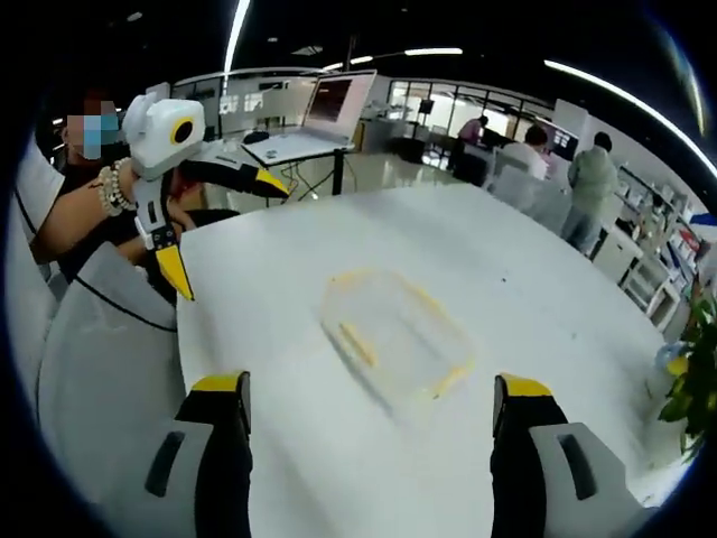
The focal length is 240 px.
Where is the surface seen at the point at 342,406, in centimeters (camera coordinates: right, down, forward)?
(-2.8, 14.9, 23.3)

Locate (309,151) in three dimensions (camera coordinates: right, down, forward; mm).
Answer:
(-151, -317, 554)

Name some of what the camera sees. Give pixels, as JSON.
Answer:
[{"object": "mesh chair", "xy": [101, 370]}]

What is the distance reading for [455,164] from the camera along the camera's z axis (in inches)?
142.60

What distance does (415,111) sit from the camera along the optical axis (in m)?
3.836

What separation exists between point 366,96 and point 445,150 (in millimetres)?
3899

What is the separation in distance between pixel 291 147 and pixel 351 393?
63.1 centimetres

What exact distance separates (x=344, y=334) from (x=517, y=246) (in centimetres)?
57.7

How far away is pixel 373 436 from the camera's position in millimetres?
209

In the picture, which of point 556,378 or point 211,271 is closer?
point 556,378

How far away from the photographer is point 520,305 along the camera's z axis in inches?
15.67

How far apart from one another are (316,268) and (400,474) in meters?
0.342

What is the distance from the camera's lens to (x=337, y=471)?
173 millimetres

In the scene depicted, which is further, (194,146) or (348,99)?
(348,99)

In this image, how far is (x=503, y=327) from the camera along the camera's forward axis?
0.349 meters

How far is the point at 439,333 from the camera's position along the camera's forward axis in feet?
1.086

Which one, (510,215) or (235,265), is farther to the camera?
(510,215)

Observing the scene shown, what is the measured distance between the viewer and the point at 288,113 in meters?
3.411
